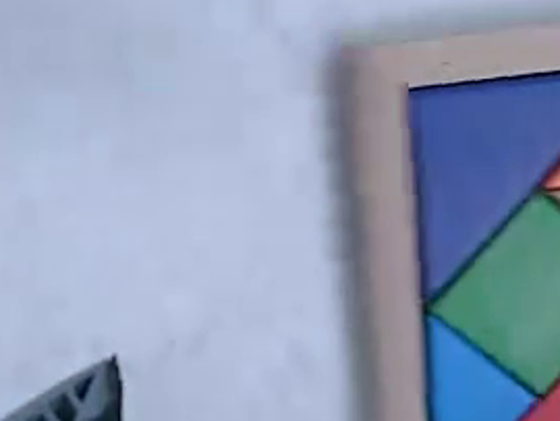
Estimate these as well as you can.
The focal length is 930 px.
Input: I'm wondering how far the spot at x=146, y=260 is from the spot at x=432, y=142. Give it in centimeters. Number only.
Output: 6.9
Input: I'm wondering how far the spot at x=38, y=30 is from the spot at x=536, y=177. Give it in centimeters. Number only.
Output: 11.4
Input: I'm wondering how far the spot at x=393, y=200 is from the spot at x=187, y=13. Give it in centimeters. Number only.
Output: 6.1
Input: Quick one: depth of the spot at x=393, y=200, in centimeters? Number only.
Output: 21.3
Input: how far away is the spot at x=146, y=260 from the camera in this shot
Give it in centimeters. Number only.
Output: 21.2
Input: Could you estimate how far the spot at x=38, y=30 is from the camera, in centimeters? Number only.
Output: 19.6
